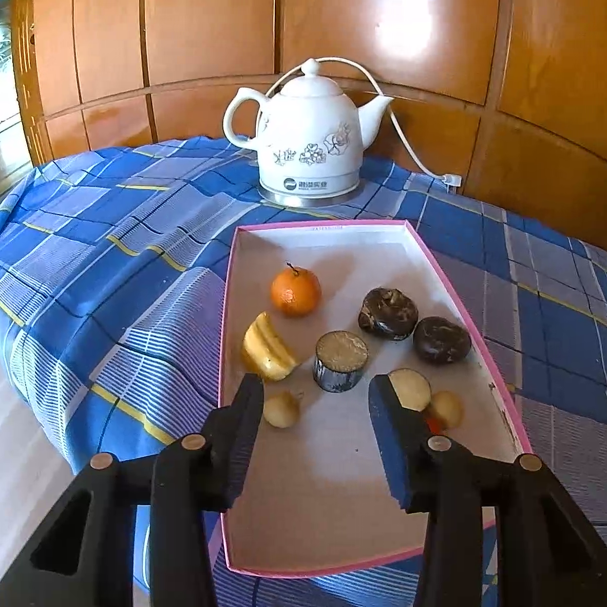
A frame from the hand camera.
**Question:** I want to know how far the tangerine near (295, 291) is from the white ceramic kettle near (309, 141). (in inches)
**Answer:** 8.3

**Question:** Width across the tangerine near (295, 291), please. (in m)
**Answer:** 0.040

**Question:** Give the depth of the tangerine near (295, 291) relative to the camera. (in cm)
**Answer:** 24.4

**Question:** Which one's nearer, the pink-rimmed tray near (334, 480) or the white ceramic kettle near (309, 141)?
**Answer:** pink-rimmed tray

